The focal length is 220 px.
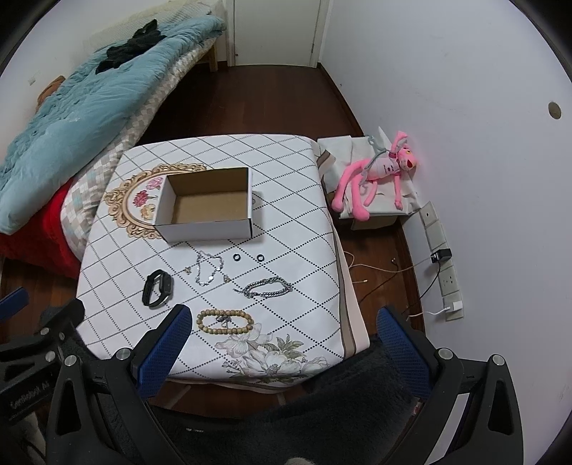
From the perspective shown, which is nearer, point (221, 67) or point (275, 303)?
point (275, 303)

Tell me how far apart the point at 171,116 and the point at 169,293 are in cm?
148.2

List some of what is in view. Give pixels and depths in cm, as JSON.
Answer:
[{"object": "beads", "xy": [224, 322], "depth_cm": 35.3}, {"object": "box", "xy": [207, 204], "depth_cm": 44.7}, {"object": "worktop", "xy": [307, 229], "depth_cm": 43.9}]

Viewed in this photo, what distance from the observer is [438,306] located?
0.66 meters

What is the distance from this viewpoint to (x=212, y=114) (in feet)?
4.18

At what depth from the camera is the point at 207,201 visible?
1.474 ft

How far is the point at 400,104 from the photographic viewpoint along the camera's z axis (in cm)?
74.1

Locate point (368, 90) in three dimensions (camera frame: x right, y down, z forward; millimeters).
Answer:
(492, -888, 991)

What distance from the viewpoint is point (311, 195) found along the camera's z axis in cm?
47.8

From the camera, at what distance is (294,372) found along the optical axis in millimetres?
329

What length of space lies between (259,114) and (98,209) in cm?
121.3

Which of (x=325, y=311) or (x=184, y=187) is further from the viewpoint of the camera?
(x=184, y=187)

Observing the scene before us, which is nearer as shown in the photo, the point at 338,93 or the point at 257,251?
the point at 257,251

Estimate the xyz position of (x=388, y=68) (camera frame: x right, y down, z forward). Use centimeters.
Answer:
(51.2, -85.2, 73.0)

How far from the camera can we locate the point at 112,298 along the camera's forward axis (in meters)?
0.34

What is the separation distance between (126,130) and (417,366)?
0.90m

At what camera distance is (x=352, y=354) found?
1.135ft

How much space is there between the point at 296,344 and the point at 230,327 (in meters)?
0.12
